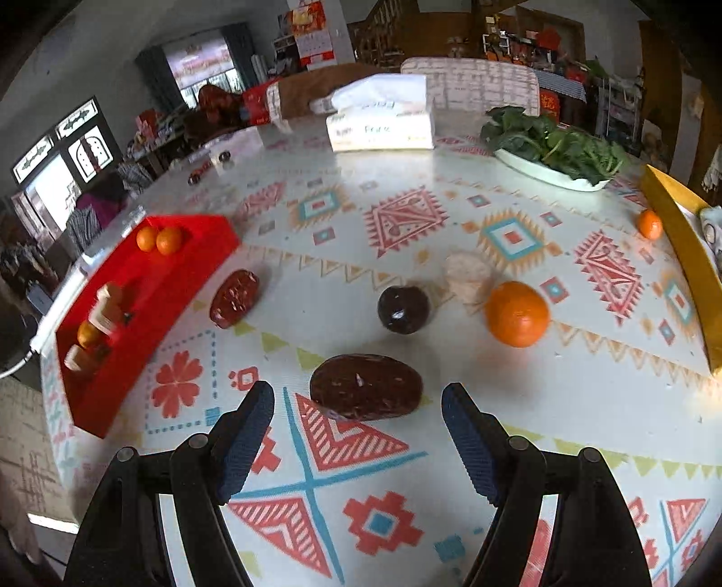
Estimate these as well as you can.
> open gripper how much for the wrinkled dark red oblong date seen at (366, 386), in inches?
I'd say 1.2 in.
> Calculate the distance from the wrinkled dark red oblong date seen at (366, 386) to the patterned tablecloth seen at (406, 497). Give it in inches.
Looks like 2.2 in.
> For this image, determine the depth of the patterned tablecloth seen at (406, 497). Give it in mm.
Close to 104 mm.
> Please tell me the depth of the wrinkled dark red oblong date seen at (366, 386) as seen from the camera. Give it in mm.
Roughly 113 mm from the viewpoint.
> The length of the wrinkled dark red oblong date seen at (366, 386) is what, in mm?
It's about 51 mm long.
